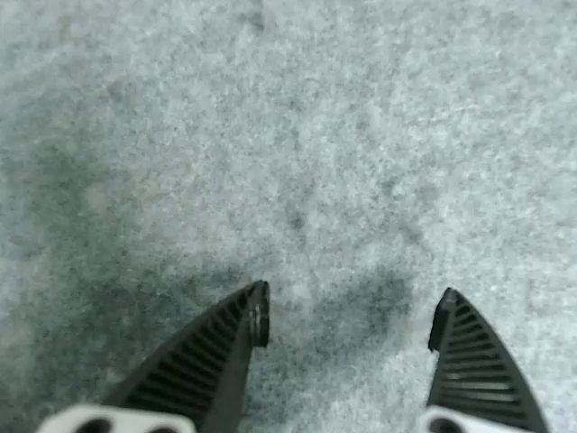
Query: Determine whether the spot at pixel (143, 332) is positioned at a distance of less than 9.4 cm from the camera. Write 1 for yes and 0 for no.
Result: 0
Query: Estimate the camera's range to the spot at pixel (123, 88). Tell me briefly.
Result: 15.4 cm from the camera.
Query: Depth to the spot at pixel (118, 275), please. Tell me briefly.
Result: Depth: 14.3 cm.
